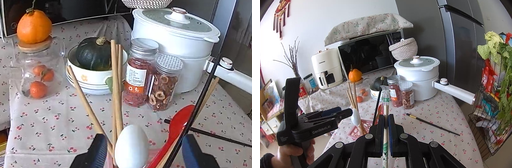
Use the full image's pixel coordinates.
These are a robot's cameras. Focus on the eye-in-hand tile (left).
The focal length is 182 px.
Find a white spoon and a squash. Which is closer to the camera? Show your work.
White spoon: at (131, 149), depth ≈ 15.1 cm
Squash: at (93, 66), depth ≈ 39.7 cm
Depths: 15.1 < 39.7
Closer: white spoon
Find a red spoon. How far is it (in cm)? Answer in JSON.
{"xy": [176, 125], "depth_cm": 21.0}
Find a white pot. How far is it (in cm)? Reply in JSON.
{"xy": [176, 46], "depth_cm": 38.0}
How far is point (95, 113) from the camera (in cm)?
38.0
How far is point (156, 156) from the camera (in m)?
0.214
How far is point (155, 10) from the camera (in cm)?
47.6
